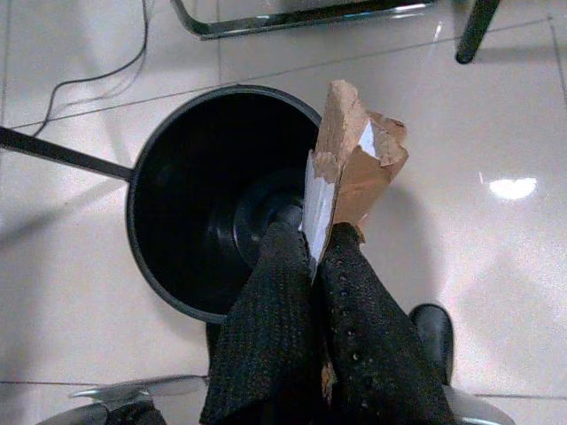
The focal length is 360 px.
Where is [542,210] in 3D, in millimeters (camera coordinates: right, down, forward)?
(398, 2, 545)

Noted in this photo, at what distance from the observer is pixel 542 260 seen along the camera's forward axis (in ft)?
1.75

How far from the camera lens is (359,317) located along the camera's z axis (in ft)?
0.20

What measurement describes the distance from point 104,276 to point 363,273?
2.552ft

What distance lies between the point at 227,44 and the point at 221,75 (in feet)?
0.22

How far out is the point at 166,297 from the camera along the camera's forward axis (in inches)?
15.48

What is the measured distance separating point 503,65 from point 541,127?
4.74 inches

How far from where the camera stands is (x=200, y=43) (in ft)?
2.41

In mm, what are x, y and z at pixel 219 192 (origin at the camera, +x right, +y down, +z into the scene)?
(-108, -27, 587)

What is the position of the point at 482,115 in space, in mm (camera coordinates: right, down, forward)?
(327, -155, 585)

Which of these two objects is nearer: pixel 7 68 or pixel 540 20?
pixel 540 20

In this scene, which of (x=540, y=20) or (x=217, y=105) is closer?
(x=217, y=105)

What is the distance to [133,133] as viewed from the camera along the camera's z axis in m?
0.75

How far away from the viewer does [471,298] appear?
1.801 ft

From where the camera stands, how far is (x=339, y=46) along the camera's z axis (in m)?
0.66

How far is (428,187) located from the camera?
59.0 centimetres

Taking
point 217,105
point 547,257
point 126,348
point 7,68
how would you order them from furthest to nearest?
1. point 7,68
2. point 126,348
3. point 547,257
4. point 217,105

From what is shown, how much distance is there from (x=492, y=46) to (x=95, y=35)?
0.83 metres

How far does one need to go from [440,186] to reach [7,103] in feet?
3.28

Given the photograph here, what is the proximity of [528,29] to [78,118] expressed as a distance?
2.956ft

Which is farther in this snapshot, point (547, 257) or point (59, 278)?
point (59, 278)

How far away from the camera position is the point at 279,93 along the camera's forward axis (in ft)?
1.25

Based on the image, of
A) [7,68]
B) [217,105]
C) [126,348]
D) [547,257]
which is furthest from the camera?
[7,68]
